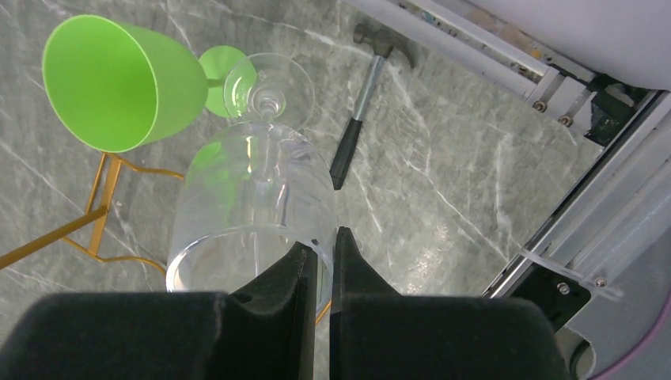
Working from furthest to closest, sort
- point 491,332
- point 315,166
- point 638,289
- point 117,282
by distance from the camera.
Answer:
point 117,282, point 638,289, point 315,166, point 491,332

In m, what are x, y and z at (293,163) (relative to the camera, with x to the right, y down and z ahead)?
(-0.020, -0.010, 0.140)

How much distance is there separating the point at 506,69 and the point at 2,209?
0.681 m

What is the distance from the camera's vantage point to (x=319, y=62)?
1.145 feet

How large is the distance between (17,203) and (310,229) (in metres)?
0.573

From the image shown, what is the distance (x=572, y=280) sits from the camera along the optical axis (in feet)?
1.201

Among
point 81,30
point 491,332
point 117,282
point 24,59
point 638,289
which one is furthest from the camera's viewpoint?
point 117,282

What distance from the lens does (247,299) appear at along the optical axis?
0.233ft

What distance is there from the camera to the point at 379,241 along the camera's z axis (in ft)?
1.312

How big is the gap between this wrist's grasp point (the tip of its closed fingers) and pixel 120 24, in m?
0.182

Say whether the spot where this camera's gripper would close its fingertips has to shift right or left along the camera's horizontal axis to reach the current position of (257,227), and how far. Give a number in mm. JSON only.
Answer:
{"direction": "left", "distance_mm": 22}

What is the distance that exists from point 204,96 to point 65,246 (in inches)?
15.45

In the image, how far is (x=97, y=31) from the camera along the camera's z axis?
0.216m

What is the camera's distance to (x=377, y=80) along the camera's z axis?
344mm

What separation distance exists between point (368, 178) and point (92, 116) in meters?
0.251

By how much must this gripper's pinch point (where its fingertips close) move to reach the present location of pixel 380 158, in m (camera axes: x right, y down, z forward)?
(0.048, -0.050, 0.220)

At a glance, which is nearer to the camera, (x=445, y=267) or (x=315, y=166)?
(x=315, y=166)

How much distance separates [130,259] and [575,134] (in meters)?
0.541

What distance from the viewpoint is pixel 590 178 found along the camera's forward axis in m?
0.341

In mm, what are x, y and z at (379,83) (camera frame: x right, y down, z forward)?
(38, -105, 345)

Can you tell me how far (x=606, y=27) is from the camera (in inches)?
10.11

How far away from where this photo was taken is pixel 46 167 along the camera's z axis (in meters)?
0.451

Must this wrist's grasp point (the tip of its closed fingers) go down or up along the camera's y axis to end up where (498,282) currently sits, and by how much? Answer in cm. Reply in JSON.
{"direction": "down", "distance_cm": 8.9}

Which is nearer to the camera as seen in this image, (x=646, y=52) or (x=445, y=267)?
(x=646, y=52)

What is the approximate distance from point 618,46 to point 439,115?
5.90 inches

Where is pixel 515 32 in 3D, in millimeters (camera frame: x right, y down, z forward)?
(171, -153, 335)

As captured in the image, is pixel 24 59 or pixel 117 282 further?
pixel 117 282
